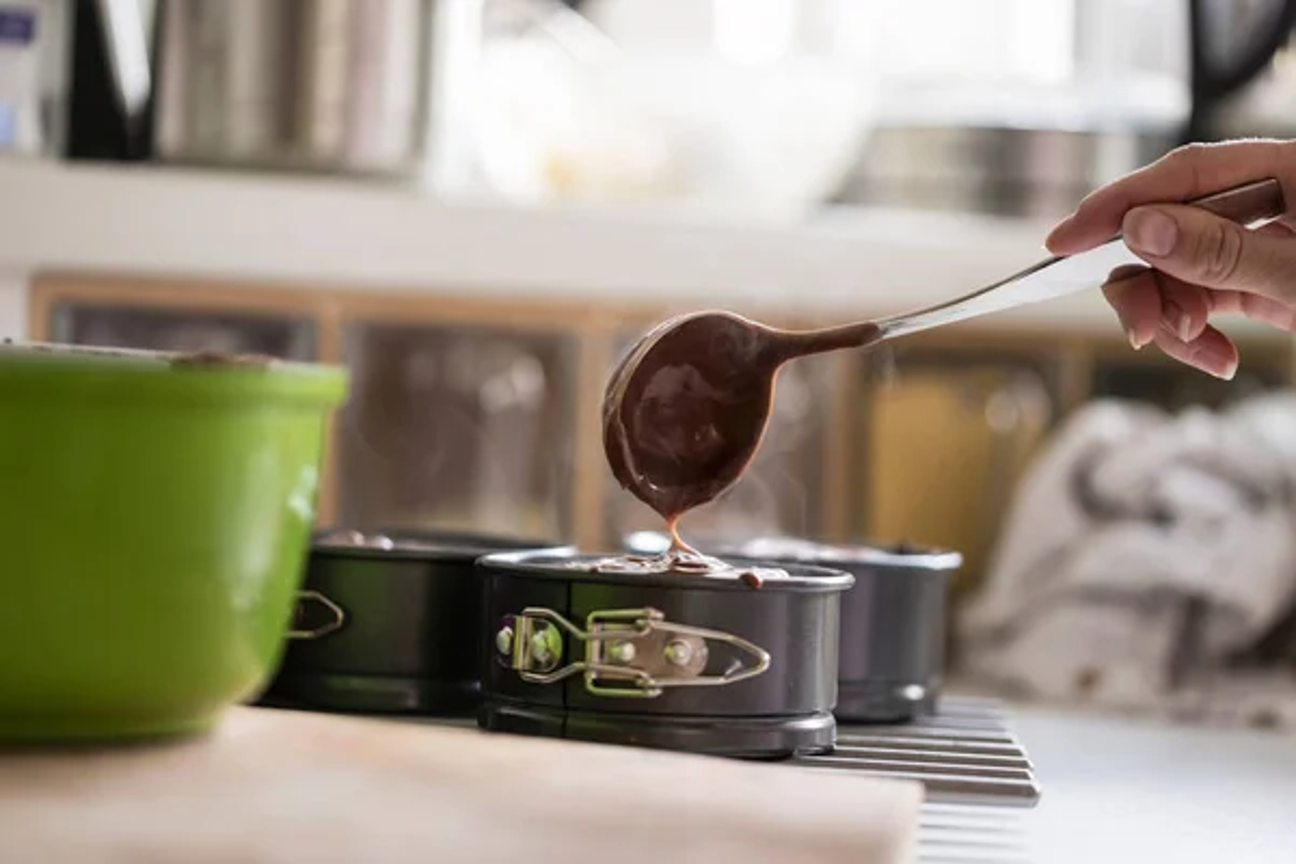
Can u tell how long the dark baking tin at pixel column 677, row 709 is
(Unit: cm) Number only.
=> 10.5
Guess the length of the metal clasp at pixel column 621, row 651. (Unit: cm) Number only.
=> 8.1
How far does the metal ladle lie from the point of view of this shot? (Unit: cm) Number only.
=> 100.2
